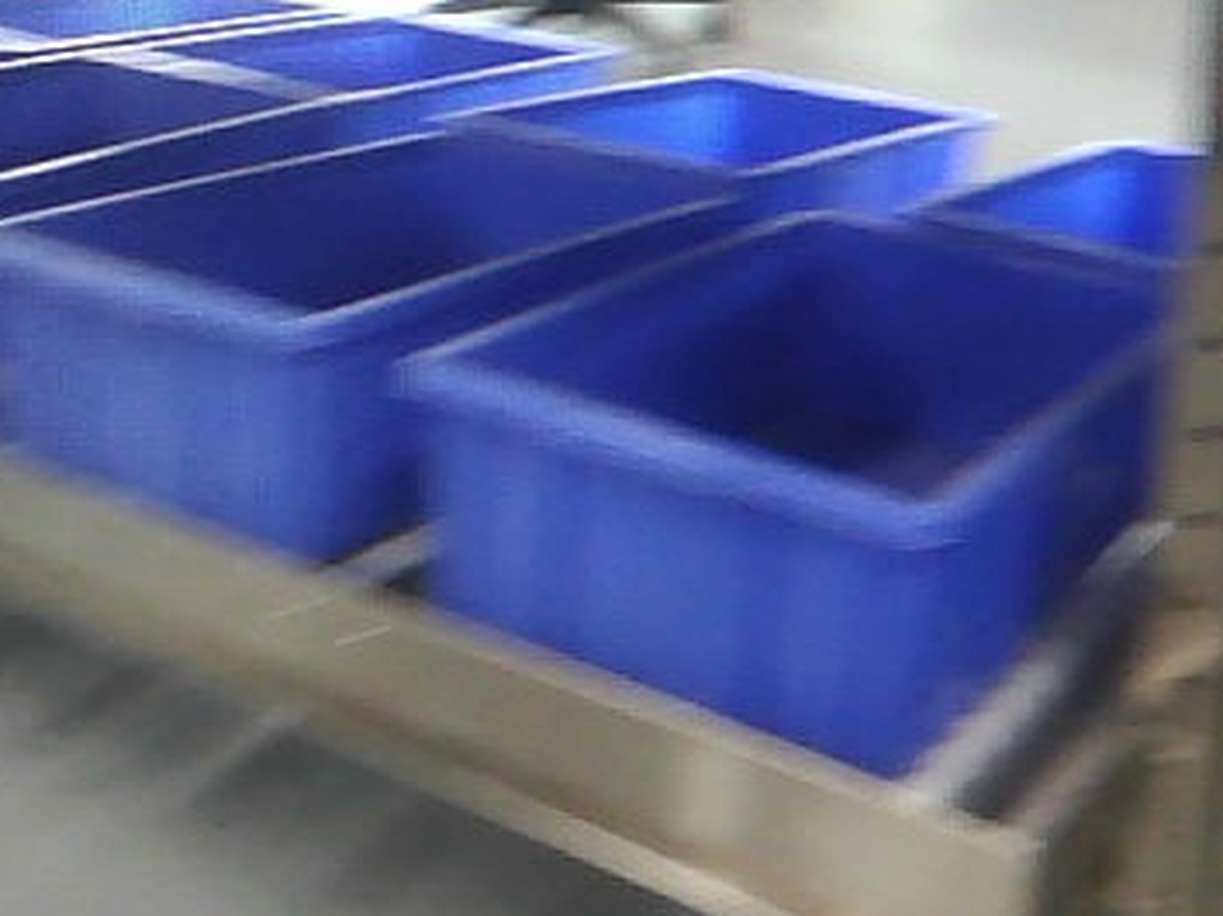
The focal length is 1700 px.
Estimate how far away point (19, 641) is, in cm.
156.9
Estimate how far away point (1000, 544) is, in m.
0.872
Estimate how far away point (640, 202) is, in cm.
152.4
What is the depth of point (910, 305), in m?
1.388
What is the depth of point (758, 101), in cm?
193.7
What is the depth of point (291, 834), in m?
1.378
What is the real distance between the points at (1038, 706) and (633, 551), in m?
0.252
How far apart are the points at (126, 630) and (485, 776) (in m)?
0.459
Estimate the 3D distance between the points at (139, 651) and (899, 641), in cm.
99.4
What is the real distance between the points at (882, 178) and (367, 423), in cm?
59.8
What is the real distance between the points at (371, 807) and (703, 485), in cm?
62.5
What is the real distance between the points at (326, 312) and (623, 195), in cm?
46.7
